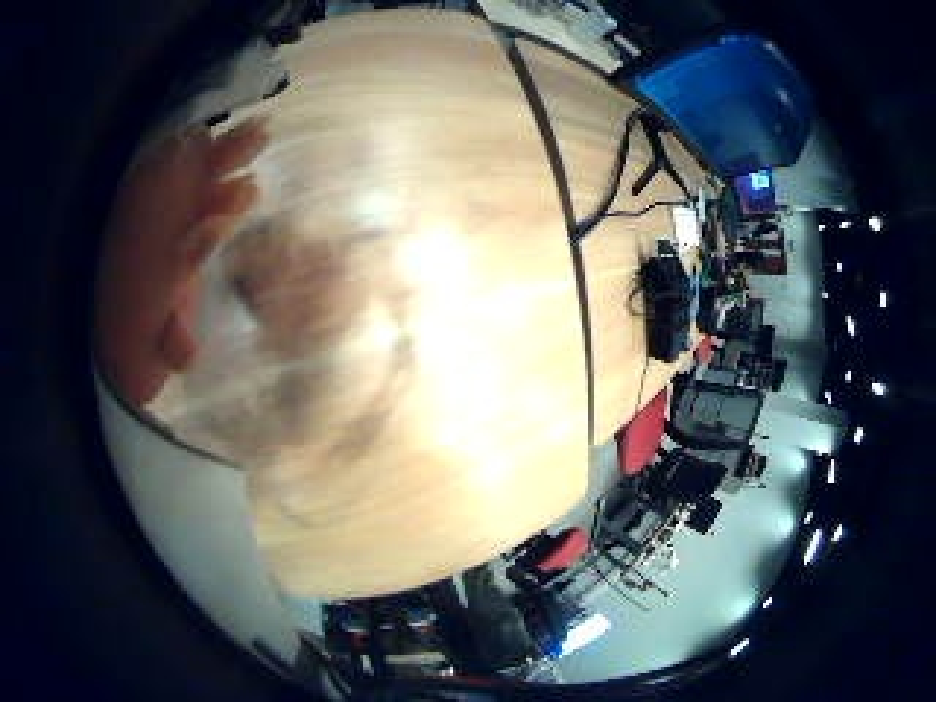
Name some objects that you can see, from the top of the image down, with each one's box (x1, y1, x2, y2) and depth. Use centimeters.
black cable: [573, 108, 644, 240]; 25.9 cm
black bag: [641, 246, 693, 363]; 29.6 cm
red chair: [614, 389, 670, 477]; 85.4 cm

